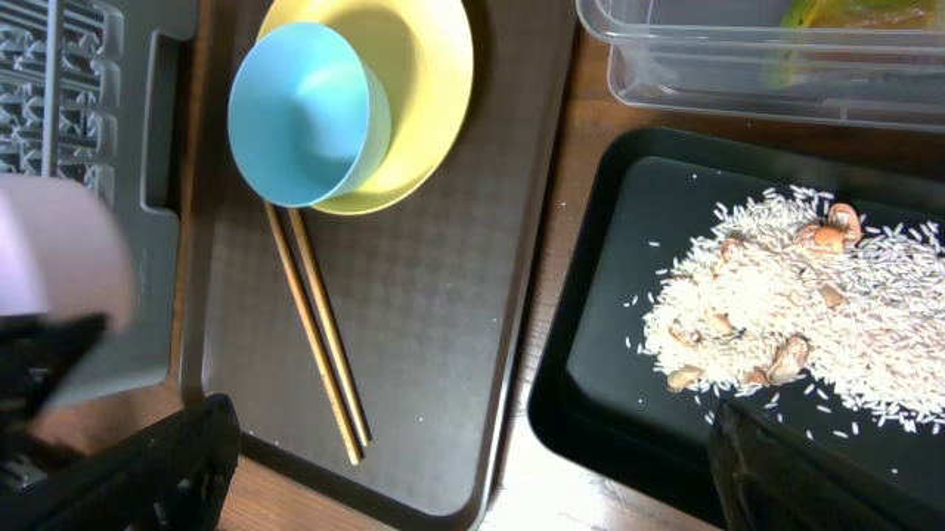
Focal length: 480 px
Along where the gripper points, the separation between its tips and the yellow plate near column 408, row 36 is 0.291m.
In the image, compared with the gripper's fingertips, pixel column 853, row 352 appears higher.
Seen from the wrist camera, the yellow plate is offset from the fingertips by 0.043m to the left.
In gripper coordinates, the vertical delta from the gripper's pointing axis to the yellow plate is 0.077m up.
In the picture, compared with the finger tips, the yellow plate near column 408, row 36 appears higher.
